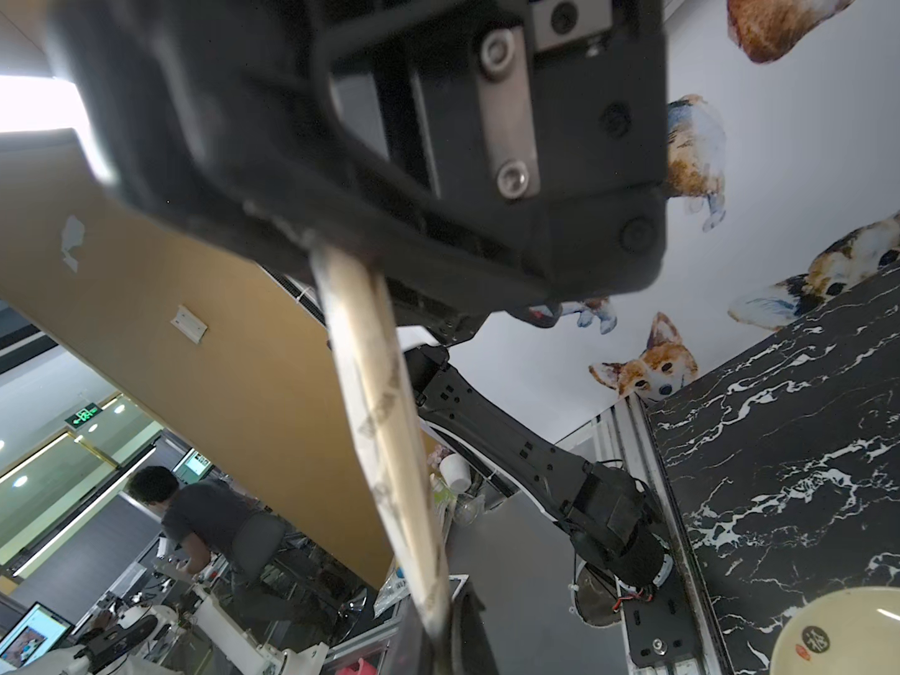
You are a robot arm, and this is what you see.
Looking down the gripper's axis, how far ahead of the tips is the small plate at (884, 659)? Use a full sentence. In the gripper's forward direction, the gap from the tips to the small plate at (884, 659) measures 126 mm.
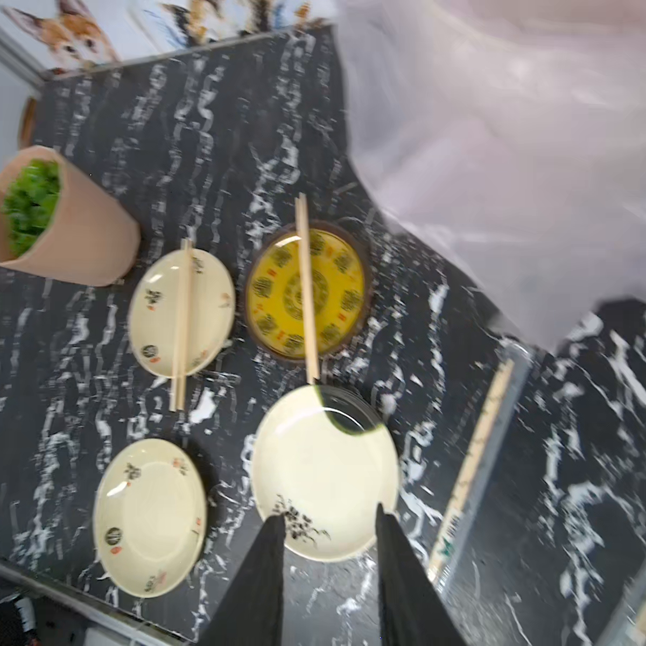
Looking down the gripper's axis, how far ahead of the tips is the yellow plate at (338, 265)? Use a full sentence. In the gripper's forward direction, the gap from the tips to the yellow plate at (338, 265) measures 319 mm.
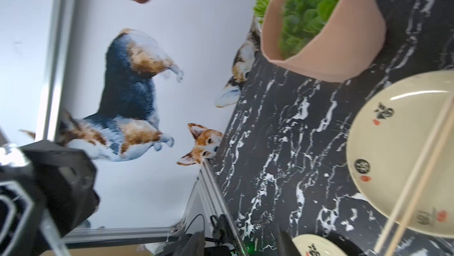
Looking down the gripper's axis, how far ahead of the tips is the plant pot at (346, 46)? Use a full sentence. In the gripper's forward direction, the gap from the tips to the plant pot at (346, 46) measures 180 mm.
